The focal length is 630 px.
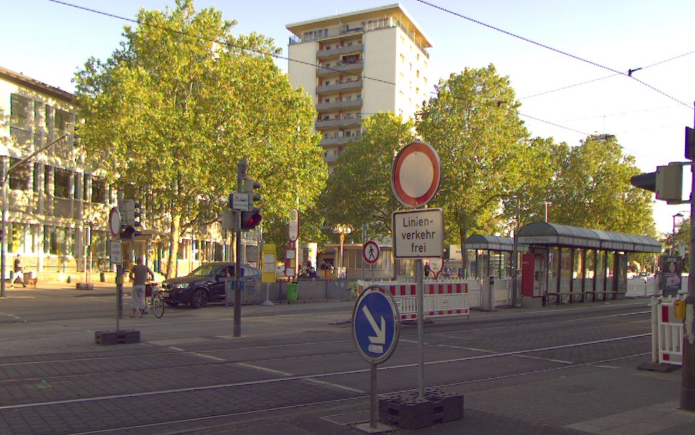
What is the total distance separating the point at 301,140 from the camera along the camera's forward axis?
41327 millimetres

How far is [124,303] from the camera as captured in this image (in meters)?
20.6

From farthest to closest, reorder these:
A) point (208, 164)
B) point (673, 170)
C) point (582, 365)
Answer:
point (208, 164) > point (582, 365) > point (673, 170)

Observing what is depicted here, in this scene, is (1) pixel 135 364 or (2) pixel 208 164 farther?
(2) pixel 208 164

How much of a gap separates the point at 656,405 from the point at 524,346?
543 centimetres

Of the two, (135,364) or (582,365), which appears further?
(582,365)

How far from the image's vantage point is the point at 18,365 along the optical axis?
8.51 m

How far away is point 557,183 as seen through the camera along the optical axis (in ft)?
274

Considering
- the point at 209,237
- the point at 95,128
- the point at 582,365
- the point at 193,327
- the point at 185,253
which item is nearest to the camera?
the point at 582,365

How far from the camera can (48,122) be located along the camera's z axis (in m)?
39.4

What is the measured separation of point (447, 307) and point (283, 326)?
5.27 m

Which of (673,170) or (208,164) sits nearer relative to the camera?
(673,170)

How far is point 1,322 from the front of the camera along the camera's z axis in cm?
1399

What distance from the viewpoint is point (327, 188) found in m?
62.3

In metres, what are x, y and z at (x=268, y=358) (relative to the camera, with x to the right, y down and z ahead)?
(-1.27, 2.18, 9.84)

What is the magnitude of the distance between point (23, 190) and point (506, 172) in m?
39.2

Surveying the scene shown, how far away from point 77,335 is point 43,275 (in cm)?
2753

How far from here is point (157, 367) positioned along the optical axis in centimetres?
873

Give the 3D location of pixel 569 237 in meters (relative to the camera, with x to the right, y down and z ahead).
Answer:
(8.16, 0.76, 24.29)

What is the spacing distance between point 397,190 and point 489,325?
437 inches

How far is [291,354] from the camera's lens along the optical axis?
10.4 metres

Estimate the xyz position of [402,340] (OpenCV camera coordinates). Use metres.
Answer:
(1.11, 2.44, 12.91)

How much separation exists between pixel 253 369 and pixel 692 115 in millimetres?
6182
